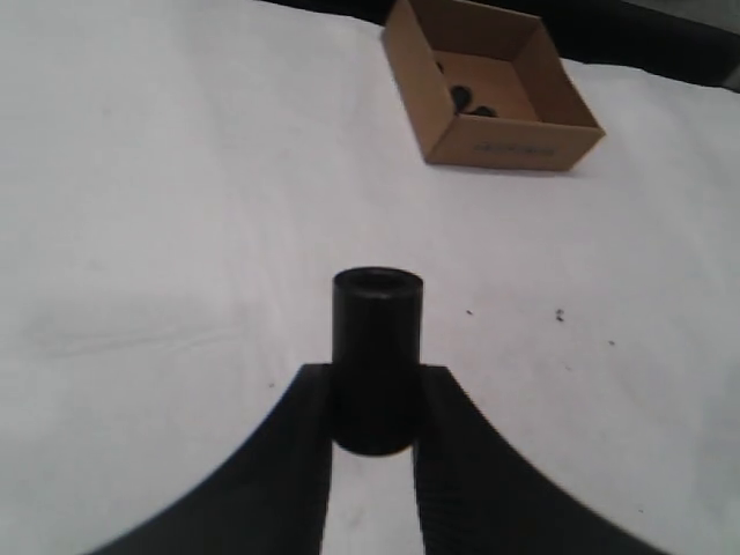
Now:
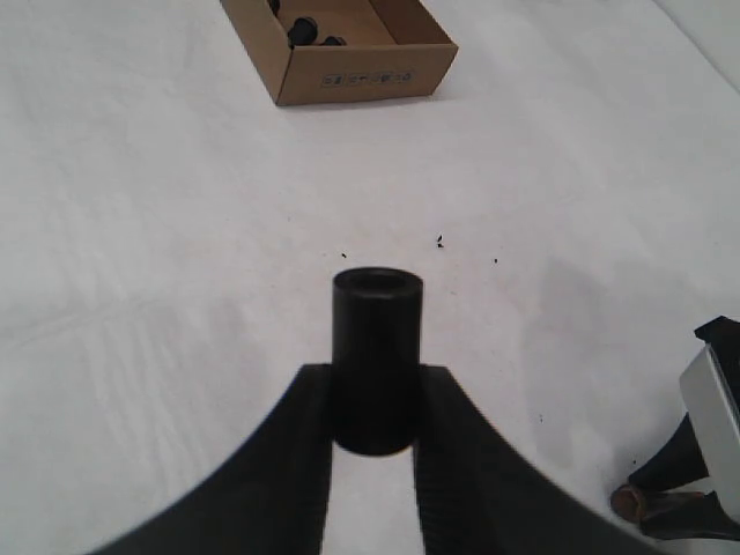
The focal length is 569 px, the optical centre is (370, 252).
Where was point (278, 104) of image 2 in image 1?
[427, 161]
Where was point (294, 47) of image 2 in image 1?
[458, 115]
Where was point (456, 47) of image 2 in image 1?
[602, 133]
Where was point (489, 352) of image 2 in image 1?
[597, 433]
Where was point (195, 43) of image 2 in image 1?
[365, 96]
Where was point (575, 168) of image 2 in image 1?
[700, 266]
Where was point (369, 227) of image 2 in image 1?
[496, 288]
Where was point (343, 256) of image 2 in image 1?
[469, 312]
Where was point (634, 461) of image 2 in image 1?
out of view
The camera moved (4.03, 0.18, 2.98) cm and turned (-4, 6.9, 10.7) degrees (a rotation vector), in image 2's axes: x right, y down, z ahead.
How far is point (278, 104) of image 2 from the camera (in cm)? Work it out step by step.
In image 1: (427, 161)
Lens distortion: small
With the camera's turn undone = (427, 161) rotated by (4, -6.9, -10.7) degrees = (337, 118)
Shift in x = 337 - 278 = 59 px
Pixels from centre = 337 - 370 = -33 px
Depth = (focal length * move right - pixels from centre * move ahead) / shift = (569 * 4.03 - (-33) * 2.98) / 59 = (2293.07 - (-98.34)) / 59 = 2391.41 / 59 = 40.5 cm
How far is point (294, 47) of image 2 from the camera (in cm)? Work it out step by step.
In image 1: (458, 115)
Lens distortion: small
With the camera's turn undone = (458, 115) rotated by (4, -6.9, -10.7) degrees = (359, 66)
Shift in x = 359 - 294 = 65 px
Pixels from centre = 359 - 370 = -11 px
Depth = (focal length * move right - pixels from centre * move ahead) / shift = (569 * 4.03 - (-11) * 2.98) / 65 = (2293.07 - (-32.78)) / 65 = 2325.85 / 65 = 35.8 cm
